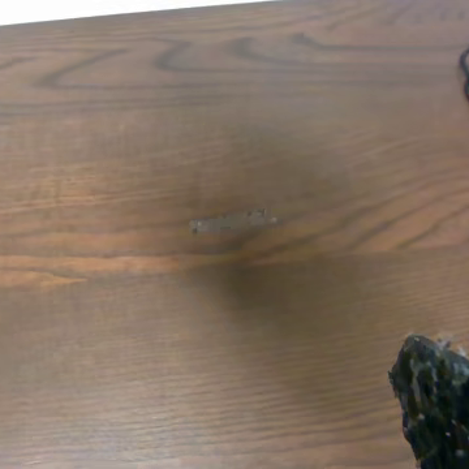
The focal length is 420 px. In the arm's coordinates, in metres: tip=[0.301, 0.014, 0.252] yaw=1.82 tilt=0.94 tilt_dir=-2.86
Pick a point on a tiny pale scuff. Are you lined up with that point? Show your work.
Tiny pale scuff: pixel (232, 223)
Where the gripper would land, going straight down: (189, 443)
Error right in the picture ≈ 0.043 m
Error up in the picture ≈ 0.186 m
Picture right, in the arm's axes = (cos(yaw), sin(yaw)) = (cos(1.82), sin(1.82)) = (-0.247, 0.969)
Picture up, in the arm's axes = (-sin(yaw), cos(yaw)) = (-0.969, -0.247)
Move = error right · picture right + error up · picture up = 0.043 · (-0.247, 0.969) + 0.186 · (-0.969, -0.247) = (-0.191, -0.004) m
Goal = tip + move = (0.301, 0.014) + (-0.191, -0.004) = (0.110, 0.010) m
Distance to move = √((-0.191)² + (-0.004)²) = 0.191 m
Lined up (within 0.02 m)? 0.191 ≥ 0.02, so no
